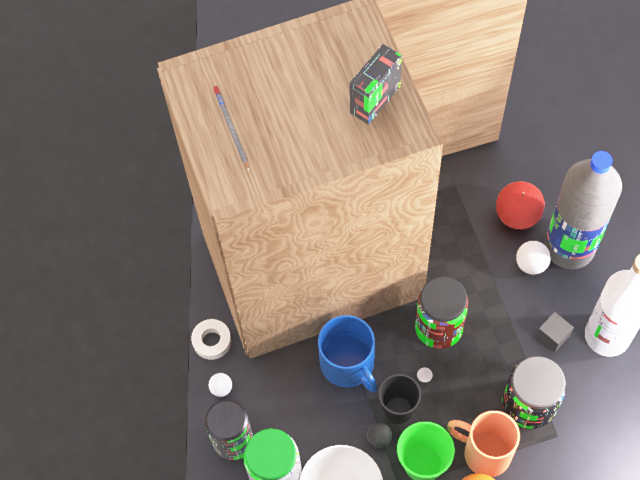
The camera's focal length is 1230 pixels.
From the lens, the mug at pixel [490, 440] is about 197 centimetres away.
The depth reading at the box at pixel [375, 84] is 155 centimetres.
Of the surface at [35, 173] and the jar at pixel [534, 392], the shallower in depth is the jar at pixel [534, 392].
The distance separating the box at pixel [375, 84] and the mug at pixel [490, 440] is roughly 70 centimetres.
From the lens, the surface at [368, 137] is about 161 centimetres away.
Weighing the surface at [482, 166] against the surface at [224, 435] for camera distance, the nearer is the surface at [224, 435].
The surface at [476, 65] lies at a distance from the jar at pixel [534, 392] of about 52 centimetres.
